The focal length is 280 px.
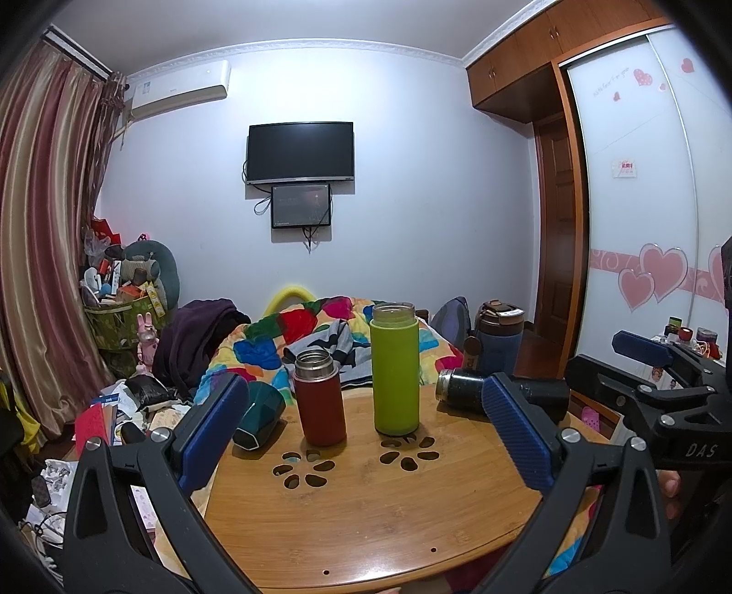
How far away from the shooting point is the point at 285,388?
71.5 cm

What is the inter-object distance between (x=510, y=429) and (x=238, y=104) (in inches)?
90.06

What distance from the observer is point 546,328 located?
225.0 cm

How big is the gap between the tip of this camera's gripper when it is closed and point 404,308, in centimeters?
21.5

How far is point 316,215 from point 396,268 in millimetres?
703

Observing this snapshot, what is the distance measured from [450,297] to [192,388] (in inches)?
76.49

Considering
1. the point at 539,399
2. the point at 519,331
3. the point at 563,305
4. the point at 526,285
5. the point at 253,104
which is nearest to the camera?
the point at 539,399

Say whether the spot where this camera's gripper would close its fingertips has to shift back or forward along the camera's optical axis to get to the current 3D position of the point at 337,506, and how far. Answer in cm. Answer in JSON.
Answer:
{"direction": "forward", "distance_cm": 10.5}

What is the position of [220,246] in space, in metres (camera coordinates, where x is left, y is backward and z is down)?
(1.024, -1.763, -0.343)

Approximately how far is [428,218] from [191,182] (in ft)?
5.885

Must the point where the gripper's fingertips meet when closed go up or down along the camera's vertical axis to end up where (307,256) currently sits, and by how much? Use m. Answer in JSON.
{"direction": "up", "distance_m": 0.310}

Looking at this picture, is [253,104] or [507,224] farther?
[507,224]

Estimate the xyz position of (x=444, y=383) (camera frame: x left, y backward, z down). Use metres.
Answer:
(-0.117, -0.398, 0.132)

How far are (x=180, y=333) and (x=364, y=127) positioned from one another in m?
1.796

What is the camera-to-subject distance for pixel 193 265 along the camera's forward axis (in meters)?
1.735

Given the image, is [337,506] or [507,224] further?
[507,224]

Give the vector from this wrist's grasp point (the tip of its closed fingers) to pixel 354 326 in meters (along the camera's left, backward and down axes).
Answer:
(0.044, -0.897, 0.077)

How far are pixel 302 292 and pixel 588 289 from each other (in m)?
1.848

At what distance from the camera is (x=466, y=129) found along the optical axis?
6.415ft

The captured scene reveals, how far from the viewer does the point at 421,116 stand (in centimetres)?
185.8

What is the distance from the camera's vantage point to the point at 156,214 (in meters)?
1.580

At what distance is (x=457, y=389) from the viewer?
0.386 metres

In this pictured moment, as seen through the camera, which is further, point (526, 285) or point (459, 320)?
point (526, 285)

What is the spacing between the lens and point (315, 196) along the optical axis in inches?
70.18

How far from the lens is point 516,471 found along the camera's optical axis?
250 mm

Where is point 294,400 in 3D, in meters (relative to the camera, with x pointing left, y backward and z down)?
(0.188, -0.688, 0.276)

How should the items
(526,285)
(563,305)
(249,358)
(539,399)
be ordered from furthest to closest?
1. (526,285)
2. (563,305)
3. (249,358)
4. (539,399)
